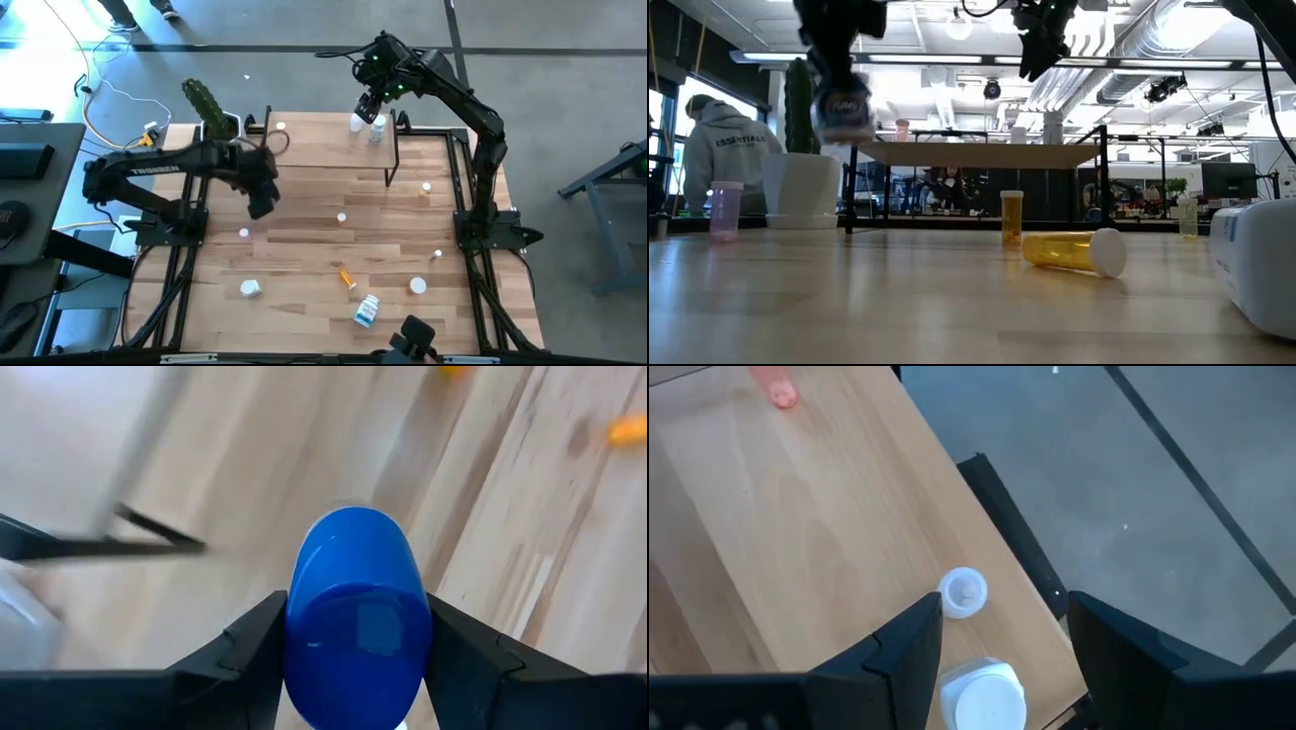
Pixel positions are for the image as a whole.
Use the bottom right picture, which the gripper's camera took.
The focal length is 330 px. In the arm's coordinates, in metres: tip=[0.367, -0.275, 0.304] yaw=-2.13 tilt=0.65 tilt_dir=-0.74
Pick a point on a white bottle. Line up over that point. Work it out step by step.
White bottle: at (982, 698)
Where the gripper would land: (963, 628)
Error right in the picture ≈ 0.004 m
Error up in the picture ≈ -0.040 m
Picture right, in the arm's axes = (cos(yaw), sin(yaw)) = (cos(-2.13), sin(-2.13)) = (-0.531, -0.848)
Picture up, in the arm's axes = (-sin(yaw), cos(yaw)) = (0.848, -0.531)
Move = error right × picture right + error up × picture up = 0.004 × (-0.531, -0.848) + (-0.040) × (0.848, -0.531) = (-0.036, 0.018) m
New position = tip + move = (0.367, -0.275) + (-0.036, 0.018) = (0.331, -0.257) m
Length of the move = √((-0.036)² + 0.018²) = 0.040 m
Lined up before the move (within 0.02 m)? 0.040 ≥ 0.02, so no
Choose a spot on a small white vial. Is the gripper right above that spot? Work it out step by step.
Small white vial: at (963, 590)
Where the gripper would land: (963, 628)
Error right in the picture ≈ -0.006 m
Error up in the picture ≈ 0.020 m
Picture right, in the arm's axes = (cos(yaw), sin(yaw)) = (cos(-2.13), sin(-2.13)) = (-0.531, -0.848)
Picture up, in the arm's axes = (-sin(yaw), cos(yaw)) = (0.848, -0.531)
Move = error right × picture right + error up × picture up = -0.006 × (-0.531, -0.848) + 0.020 × (0.848, -0.531) = (0.020, -0.006) m
New position = tip + move = (0.367, -0.275) + (0.020, -0.006) = (0.387, -0.281) m
Length of the move = √(0.020² + (-0.006)²) = 0.021 m
Lined up (within 0.02 m)? 0.021 ≥ 0.02, so no
